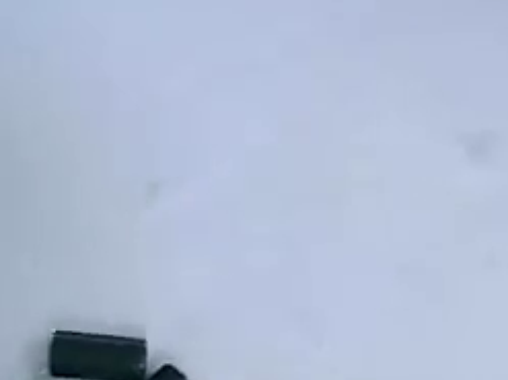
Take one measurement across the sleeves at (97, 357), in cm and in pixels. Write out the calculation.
Real size: about 3.5 cm
Opposite edges: (48, 353), (146, 362)
Size in the image = sqrt((146 - 48)^2 + (362 - 353)^2) = 98 px
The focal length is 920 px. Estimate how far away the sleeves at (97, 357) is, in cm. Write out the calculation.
Distance = focal length * real size / size in the image = 920 * 3.5 / 98 = 32.9 cm
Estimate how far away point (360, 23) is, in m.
0.40
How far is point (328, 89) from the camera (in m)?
0.39
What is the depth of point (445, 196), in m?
0.38
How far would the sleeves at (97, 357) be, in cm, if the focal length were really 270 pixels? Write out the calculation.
Distance = focal length * real size / size in the image = 270 * 3.5 / 98 = 9.6 cm
